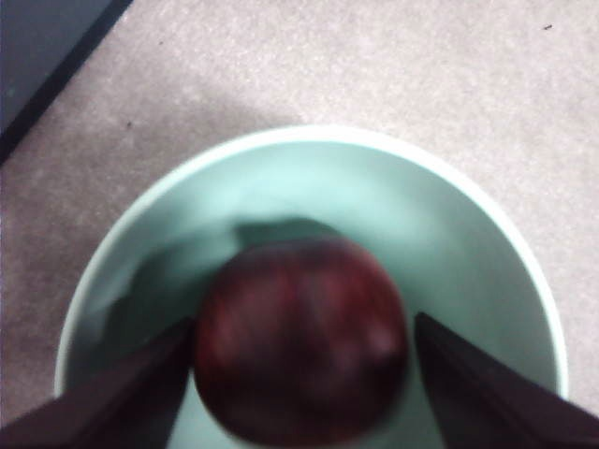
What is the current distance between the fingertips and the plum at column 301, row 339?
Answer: 1.3 in
